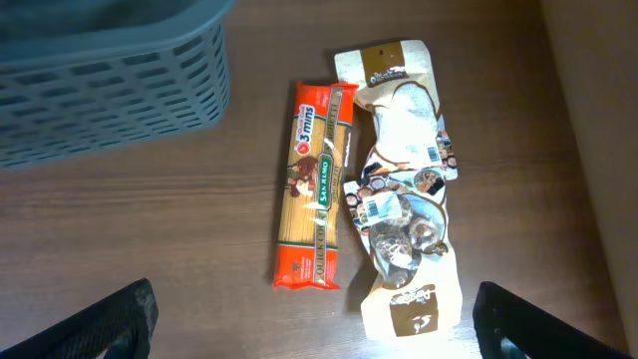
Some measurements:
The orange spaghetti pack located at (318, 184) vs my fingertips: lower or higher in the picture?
higher
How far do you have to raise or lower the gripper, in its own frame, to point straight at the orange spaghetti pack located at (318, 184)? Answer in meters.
down 0.12
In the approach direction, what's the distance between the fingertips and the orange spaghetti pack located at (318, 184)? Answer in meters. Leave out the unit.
0.33
